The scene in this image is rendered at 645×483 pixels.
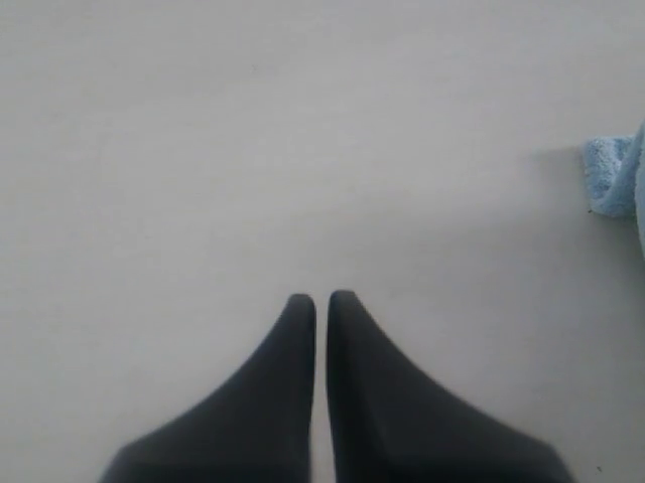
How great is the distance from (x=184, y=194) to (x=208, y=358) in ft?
0.405

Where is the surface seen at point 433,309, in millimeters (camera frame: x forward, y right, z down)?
(299, 68, 54)

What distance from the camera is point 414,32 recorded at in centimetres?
37.4

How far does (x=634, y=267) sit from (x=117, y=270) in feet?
1.099

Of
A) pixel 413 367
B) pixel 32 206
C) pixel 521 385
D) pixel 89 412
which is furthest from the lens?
pixel 32 206

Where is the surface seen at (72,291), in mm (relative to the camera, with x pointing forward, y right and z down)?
(367, -182, 53)

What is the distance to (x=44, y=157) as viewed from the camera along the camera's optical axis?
0.419 metres

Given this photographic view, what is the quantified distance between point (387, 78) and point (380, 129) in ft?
0.138

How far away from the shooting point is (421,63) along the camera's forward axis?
36.3 cm

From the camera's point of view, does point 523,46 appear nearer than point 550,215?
No

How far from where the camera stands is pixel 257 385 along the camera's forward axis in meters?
0.074

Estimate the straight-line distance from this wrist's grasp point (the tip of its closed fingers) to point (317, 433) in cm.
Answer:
20.1

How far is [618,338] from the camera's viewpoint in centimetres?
27.1

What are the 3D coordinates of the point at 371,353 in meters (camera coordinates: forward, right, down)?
(0.086, 0.009, 0.023)

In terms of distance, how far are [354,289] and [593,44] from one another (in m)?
0.230

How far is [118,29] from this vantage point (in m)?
0.455

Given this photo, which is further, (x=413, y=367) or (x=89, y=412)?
(x=89, y=412)

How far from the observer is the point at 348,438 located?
77 mm

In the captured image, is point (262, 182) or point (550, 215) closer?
point (550, 215)

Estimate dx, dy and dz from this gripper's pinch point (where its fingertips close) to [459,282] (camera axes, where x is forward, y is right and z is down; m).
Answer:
(0.181, 0.082, 0.006)

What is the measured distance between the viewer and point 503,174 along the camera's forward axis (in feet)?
1.045

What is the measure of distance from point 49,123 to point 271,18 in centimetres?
21.1

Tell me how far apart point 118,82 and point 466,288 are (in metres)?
0.334

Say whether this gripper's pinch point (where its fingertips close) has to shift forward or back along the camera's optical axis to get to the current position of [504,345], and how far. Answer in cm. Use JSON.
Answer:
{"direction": "forward", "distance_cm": 16.3}

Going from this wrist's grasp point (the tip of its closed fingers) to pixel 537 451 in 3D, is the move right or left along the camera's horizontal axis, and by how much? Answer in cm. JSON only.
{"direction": "right", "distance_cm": 2.2}

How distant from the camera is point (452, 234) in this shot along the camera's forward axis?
0.312m

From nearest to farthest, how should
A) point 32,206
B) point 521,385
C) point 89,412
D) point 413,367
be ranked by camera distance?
point 413,367, point 521,385, point 89,412, point 32,206
